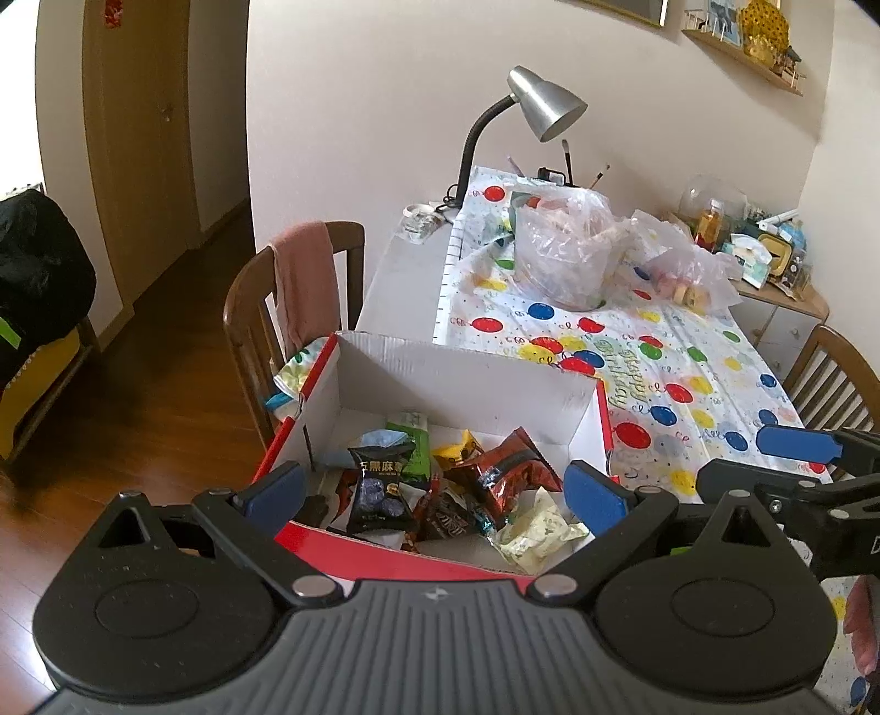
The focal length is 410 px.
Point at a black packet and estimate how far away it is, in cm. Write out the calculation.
Pixel: (380, 505)
Edges: (379, 447), (382, 529)
Apparent size = sqrt((382 - 379)**2 + (529 - 447)**2) = 82 px
Physical size ~ 6.3 cm
Depth = focal length * physical size / apparent size = 410 * 6.3 / 82 = 31.5 cm
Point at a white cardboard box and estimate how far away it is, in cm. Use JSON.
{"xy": [364, 378], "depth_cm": 41.6}
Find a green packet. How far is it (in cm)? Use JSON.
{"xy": [413, 421], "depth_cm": 41.7}
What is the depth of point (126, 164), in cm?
136.9
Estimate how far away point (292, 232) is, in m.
0.706
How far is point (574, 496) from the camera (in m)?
0.121
